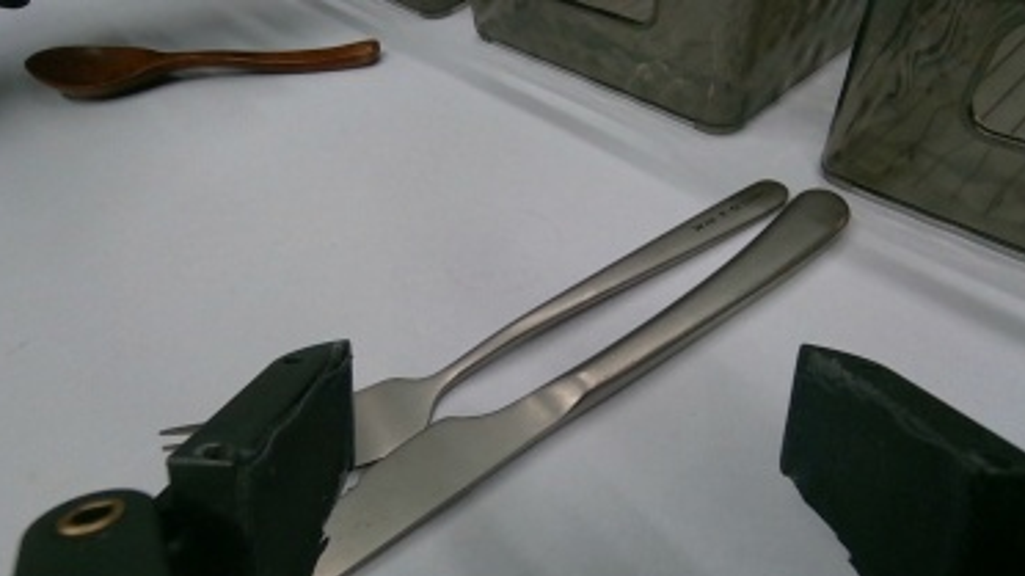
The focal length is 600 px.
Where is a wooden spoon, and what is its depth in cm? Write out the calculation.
Position in the image: (95, 73)
Edges: (31, 74), (367, 65)
Size in the image = sqrt((367 - 31)**2 + (74 - 65)**2) = 336 px
Real size ~ 17.3 cm
Distance from the camera = focal length * real size / size in the image = 600 * 17.3 / 336 = 30.9 cm
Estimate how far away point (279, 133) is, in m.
0.264
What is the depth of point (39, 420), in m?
0.176
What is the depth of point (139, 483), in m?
0.157
